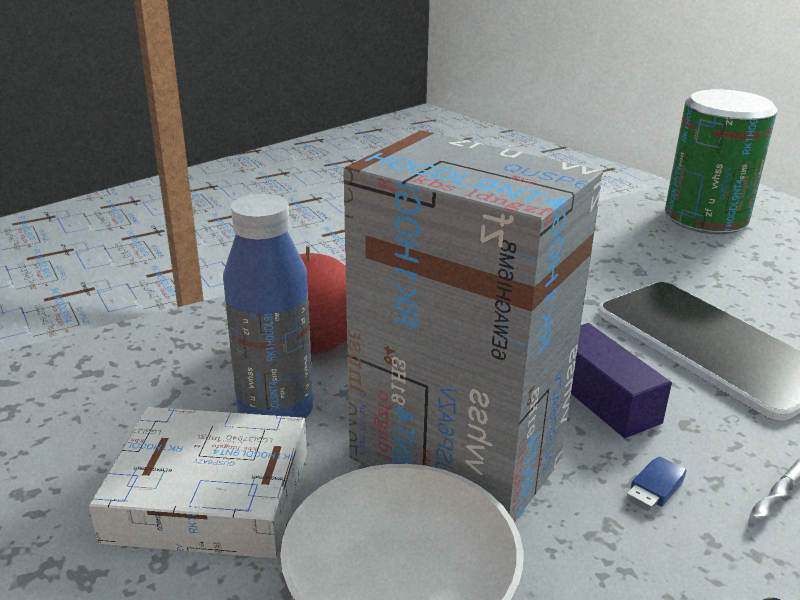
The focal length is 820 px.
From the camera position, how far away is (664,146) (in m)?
3.241

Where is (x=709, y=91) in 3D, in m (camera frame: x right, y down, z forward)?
(0.271, -0.183, 0.717)

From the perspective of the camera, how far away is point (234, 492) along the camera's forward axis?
1.298ft

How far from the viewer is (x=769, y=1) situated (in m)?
2.770

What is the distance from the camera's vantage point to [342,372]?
53.0 centimetres

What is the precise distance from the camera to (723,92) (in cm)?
71.5

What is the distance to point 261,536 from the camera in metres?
0.387

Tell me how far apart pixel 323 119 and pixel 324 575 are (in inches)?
137.04

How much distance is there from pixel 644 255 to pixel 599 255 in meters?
0.038

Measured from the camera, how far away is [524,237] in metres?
0.333

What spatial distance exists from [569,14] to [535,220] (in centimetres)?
330.0

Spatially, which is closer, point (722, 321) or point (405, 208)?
point (405, 208)

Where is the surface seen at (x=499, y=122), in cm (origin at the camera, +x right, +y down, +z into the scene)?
(46.6, -83.1, 382.5)

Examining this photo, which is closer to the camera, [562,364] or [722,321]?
[562,364]

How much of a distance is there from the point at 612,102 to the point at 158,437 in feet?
10.517

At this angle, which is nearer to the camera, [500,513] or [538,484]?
[500,513]

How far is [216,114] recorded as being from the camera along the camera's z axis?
130.58 inches
